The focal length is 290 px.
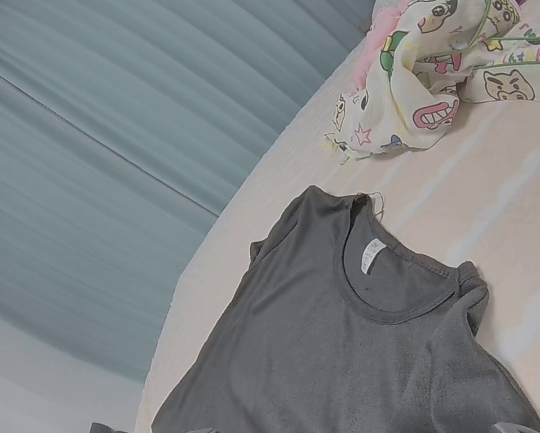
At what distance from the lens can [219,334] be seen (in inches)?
17.87

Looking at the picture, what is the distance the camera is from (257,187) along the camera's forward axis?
3.228 ft

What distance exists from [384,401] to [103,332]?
2.46 meters

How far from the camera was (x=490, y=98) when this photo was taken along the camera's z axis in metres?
0.23

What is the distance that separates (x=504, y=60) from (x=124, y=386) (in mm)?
2844

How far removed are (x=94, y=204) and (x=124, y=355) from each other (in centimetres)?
121.8

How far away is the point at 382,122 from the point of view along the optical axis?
0.966 feet

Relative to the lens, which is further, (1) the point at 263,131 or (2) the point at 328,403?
(1) the point at 263,131

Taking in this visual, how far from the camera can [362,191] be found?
1.120 feet

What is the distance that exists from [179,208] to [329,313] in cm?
165.5

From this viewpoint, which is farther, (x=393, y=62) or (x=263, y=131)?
(x=263, y=131)

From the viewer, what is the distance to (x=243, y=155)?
5.539 feet

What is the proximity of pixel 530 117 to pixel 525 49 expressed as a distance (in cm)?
5.7

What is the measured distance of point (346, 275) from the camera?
0.834 ft

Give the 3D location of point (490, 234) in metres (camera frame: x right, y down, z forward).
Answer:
(0.139, 0.005, 0.153)

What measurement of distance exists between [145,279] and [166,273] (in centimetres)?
16.0

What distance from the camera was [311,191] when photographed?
1.328 ft

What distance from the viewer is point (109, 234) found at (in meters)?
1.82

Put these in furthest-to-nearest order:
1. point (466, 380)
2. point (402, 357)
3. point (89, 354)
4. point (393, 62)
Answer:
point (89, 354), point (393, 62), point (402, 357), point (466, 380)

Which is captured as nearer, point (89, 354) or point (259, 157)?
point (259, 157)

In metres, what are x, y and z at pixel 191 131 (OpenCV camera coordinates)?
(-0.432, -0.461, 1.636)

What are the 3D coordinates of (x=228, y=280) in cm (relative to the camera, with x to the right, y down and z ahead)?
(-9.1, 13.2, 62.4)

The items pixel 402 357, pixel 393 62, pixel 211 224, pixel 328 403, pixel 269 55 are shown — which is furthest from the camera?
pixel 211 224
